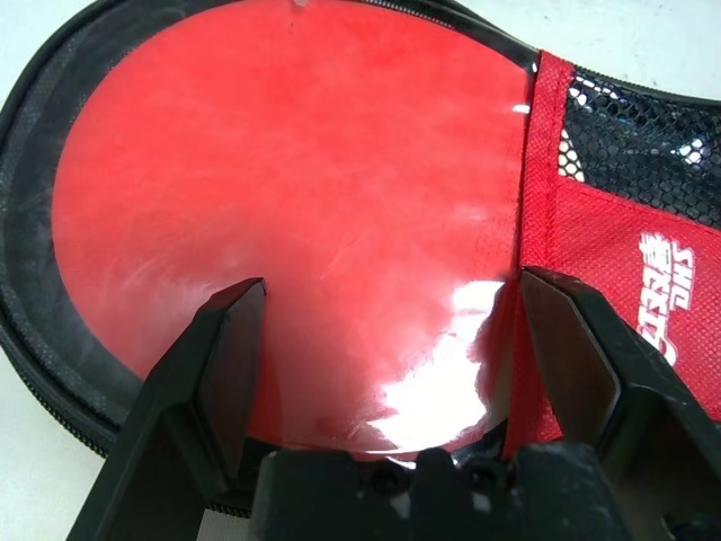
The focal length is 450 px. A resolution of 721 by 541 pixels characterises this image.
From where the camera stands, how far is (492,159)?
147 mm

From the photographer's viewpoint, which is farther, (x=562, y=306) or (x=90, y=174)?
(x=90, y=174)

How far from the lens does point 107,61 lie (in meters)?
0.15

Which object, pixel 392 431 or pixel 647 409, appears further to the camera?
pixel 392 431

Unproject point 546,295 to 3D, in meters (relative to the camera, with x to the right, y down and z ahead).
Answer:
(0.044, 0.005, 0.105)

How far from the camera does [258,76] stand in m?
0.15

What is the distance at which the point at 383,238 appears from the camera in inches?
5.33

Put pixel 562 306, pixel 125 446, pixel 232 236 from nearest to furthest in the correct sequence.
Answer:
pixel 125 446 → pixel 562 306 → pixel 232 236

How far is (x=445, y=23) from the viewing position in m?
0.17

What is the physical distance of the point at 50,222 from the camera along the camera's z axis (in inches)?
5.28

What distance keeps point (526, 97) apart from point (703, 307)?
0.291 feet

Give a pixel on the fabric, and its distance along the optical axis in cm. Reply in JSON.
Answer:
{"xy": [610, 247], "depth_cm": 13.5}

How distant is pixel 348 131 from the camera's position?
149mm

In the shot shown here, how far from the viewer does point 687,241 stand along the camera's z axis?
140 mm

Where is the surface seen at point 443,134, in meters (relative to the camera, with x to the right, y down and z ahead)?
(0.028, -0.047, 0.150)

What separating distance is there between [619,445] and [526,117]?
0.375 ft

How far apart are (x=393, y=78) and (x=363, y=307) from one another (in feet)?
0.28

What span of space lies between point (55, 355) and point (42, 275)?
0.03 metres
